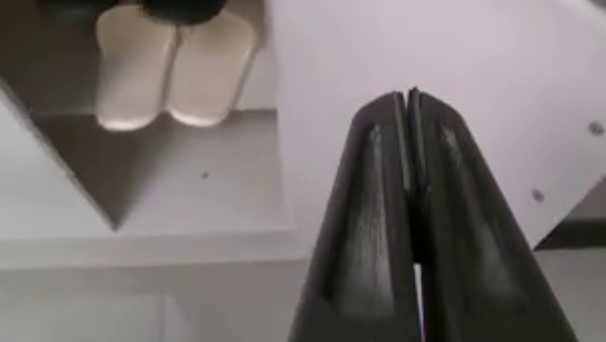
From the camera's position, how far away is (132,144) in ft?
3.297

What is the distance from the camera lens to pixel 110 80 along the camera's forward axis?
0.772 m

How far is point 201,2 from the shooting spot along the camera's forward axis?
558 mm

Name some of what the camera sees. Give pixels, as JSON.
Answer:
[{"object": "door", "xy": [422, 12]}]

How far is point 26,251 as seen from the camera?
1.089m
